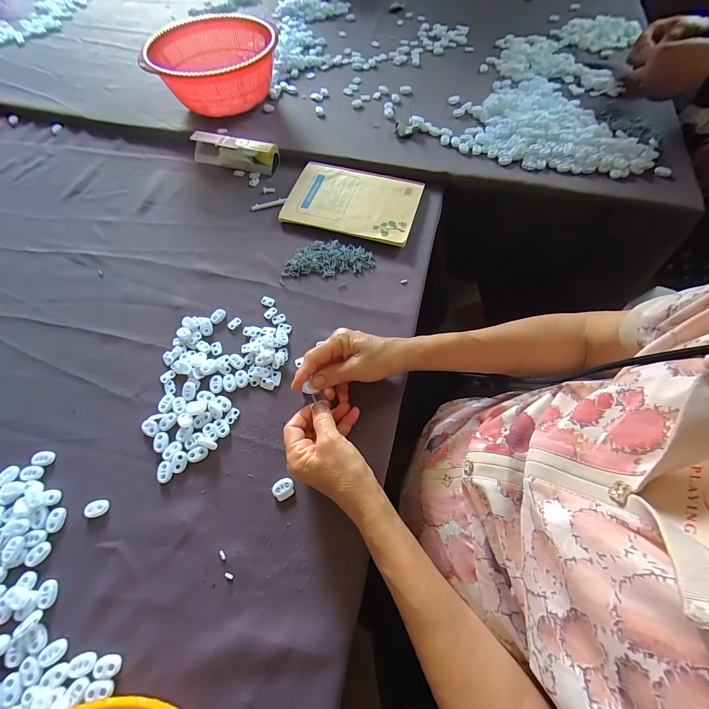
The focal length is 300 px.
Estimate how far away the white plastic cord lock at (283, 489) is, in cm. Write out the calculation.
Opposite edges: (273, 496), (293, 482)
Physical size ~ 2.6 cm
Size in pixels = sqrt((293 - 273)**2 + (496 - 482)**2) = 24 px
Depth = focal length * physical size / size in pixels = 300 * 2.6 / 24 = 32.5 cm
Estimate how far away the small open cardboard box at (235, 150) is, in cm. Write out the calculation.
Opposite edges: (190, 139), (279, 154)
Physical size ~ 16.0 cm
Size in pixels = sqrt((279 - 190)**2 + (154 - 139)**2) = 90 px
Depth = focal length * physical size / size in pixels = 300 * 16.0 / 90 = 53.3 cm
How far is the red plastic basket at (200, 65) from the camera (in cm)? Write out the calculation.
Opposite edges: (139, 65), (272, 65)
Physical size ~ 25.3 cm
Size in pixels = 272 - 139 = 133 px
Depth = focal length * physical size / size in pixels = 300 * 25.3 / 133 = 57.1 cm
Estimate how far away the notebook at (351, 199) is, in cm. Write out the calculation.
Opposite edges: (291, 189), (414, 216)
Physical size ~ 20.5 cm
Size in pixels = sqrt((414 - 291)**2 + (216 - 189)**2) = 126 px
Depth = focal length * physical size / size in pixels = 300 * 20.5 / 126 = 48.8 cm
